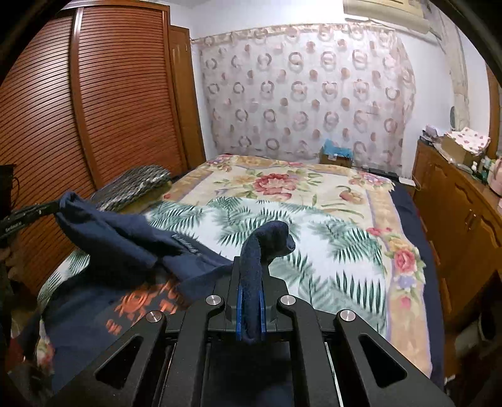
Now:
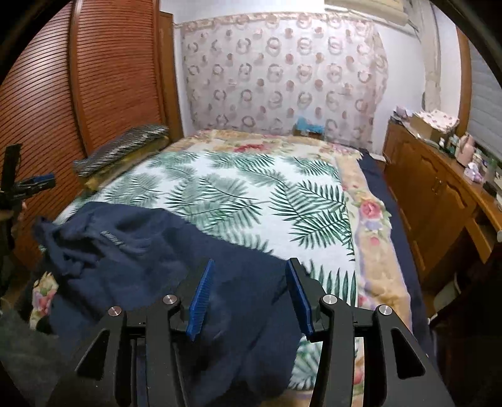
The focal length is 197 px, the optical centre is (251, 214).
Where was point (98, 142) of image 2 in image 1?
[107, 172]
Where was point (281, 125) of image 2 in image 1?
[307, 148]
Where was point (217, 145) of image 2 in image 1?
[238, 174]
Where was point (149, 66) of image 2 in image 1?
[162, 86]
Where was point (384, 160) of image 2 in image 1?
[414, 184]
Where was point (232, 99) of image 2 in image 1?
[255, 120]
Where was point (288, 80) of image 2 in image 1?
[313, 99]
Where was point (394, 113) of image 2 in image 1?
[424, 132]
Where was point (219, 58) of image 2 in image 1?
[239, 75]
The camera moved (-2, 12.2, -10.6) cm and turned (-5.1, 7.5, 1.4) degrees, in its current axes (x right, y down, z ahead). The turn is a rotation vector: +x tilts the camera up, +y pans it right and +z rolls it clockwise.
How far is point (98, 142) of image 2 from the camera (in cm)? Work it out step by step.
Match in image 1: (107, 172)
Lens distortion: too large to triangulate
Depth ≈ 78.8 cm
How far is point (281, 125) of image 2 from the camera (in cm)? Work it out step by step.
Match in image 1: (307, 148)
Lens distortion: too large to triangulate
Depth ≈ 195.6 cm
